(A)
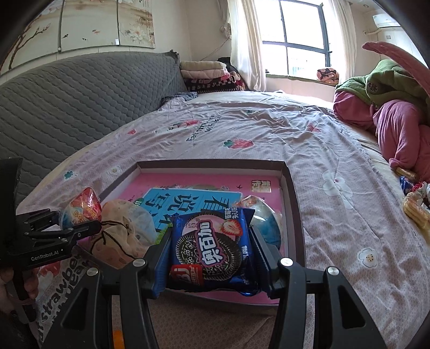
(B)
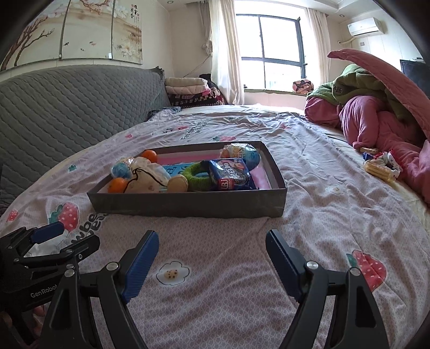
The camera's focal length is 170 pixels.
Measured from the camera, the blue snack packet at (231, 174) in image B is 0.210 m away.
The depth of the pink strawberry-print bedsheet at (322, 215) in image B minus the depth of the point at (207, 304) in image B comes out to 0.071 m.
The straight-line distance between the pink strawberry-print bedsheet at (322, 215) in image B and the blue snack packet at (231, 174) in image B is 0.135 m.
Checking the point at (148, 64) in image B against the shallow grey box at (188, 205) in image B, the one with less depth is the shallow grey box at (188, 205) in image B.
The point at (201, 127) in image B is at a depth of 0.656 m.
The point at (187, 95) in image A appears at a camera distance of 1.289 m.
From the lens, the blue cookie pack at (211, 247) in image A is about 0.095 m away.
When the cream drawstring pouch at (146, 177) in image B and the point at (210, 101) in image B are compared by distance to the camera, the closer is the cream drawstring pouch at (146, 177) in image B.
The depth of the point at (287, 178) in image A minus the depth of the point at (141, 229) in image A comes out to 0.061 m.
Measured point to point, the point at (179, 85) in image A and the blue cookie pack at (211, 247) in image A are 1.811 m apart.
